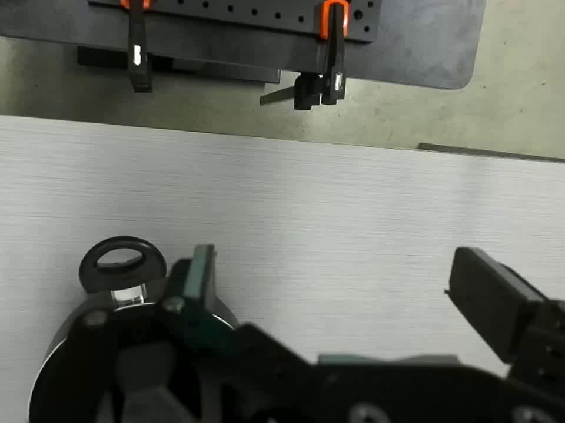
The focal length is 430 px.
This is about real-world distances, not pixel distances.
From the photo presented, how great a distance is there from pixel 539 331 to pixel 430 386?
3.2cm

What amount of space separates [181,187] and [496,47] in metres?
1.512

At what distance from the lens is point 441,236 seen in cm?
63.6

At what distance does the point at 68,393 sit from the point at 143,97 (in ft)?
4.327

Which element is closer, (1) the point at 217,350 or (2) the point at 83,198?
(1) the point at 217,350

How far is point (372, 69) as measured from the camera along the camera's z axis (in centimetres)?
51.1

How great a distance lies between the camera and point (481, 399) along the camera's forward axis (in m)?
0.089

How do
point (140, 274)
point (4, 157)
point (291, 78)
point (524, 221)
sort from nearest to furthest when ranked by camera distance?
point (140, 274) < point (4, 157) < point (524, 221) < point (291, 78)

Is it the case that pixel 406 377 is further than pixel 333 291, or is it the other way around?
pixel 333 291

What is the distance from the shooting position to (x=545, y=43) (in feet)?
5.451

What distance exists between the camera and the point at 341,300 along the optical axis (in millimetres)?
612

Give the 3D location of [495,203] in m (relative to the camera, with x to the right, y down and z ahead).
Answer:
(0.307, -0.011, 0.650)

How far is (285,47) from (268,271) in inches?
10.91

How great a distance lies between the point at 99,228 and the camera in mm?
493

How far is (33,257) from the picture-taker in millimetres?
477

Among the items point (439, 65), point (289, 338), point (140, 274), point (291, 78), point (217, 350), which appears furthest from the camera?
point (291, 78)

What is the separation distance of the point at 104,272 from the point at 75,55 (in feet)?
3.428

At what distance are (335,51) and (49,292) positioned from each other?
42.5 centimetres

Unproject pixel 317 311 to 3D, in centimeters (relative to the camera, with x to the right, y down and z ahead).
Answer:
(4.8, 13.9, 60.5)

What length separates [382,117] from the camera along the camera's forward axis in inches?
60.23

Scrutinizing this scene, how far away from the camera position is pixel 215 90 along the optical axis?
1.341 meters

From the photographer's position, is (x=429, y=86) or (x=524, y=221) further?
(x=524, y=221)

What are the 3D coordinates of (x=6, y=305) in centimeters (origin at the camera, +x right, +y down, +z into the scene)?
(-32.1, 11.0, 48.1)
